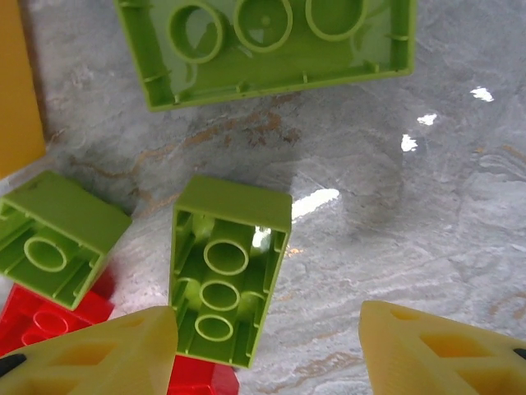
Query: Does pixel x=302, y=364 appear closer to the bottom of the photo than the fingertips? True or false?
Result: True.
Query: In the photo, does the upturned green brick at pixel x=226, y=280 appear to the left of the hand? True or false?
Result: True
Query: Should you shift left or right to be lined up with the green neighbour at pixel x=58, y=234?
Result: Pretty sure it's left.
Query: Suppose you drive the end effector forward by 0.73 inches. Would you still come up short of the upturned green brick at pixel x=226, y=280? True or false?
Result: False
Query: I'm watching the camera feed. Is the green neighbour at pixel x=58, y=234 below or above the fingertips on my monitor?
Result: In the image, the green neighbour at pixel x=58, y=234 is above the fingertips.
